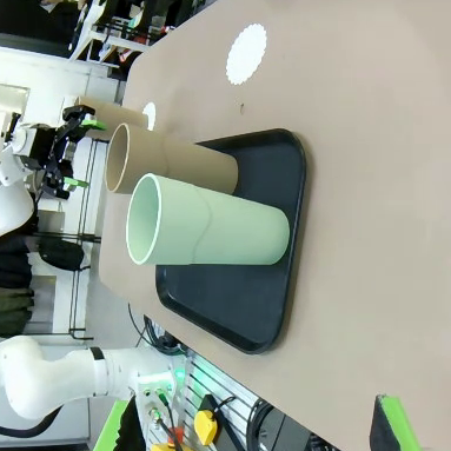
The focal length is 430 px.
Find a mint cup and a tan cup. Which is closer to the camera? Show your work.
Mint cup: at (181, 223), depth ≈ 37.7 cm
Tan cup: at (138, 151), depth ≈ 45.9 cm
Depths: 37.7 < 45.9
Closer: mint cup
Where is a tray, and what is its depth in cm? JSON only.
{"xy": [234, 302], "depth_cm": 54.8}
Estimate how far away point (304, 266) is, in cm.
44.5
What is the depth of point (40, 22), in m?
3.242
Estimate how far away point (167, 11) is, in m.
2.721
